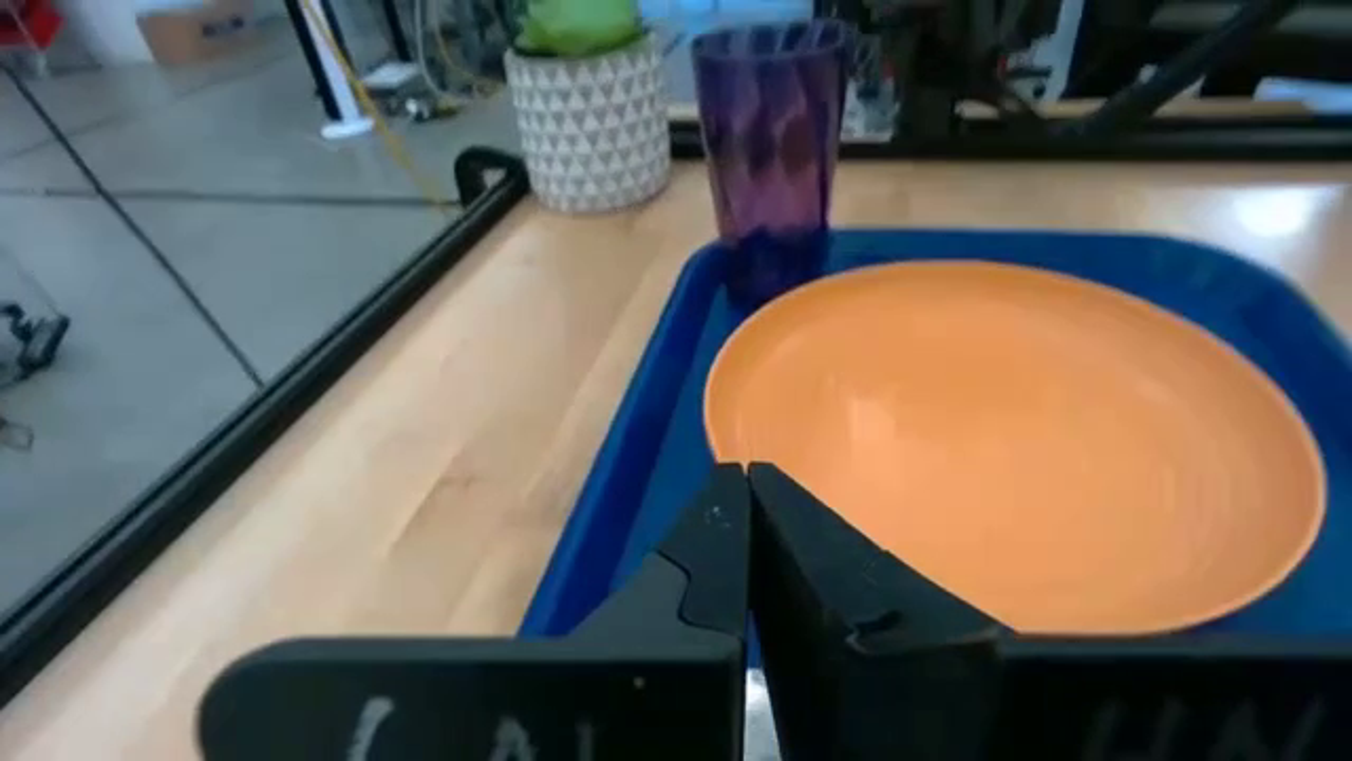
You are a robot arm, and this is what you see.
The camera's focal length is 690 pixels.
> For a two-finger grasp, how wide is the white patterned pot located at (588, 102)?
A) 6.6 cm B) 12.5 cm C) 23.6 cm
B)
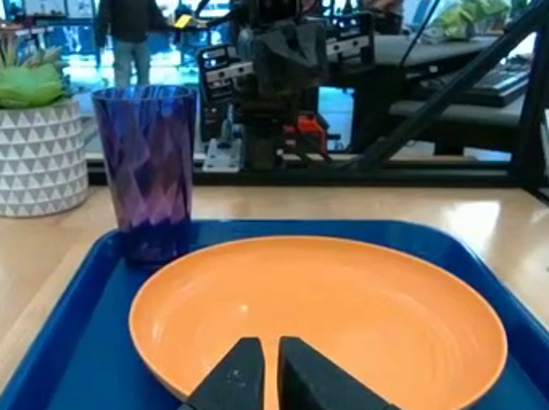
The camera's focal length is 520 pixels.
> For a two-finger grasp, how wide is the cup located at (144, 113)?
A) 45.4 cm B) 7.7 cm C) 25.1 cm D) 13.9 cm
B)
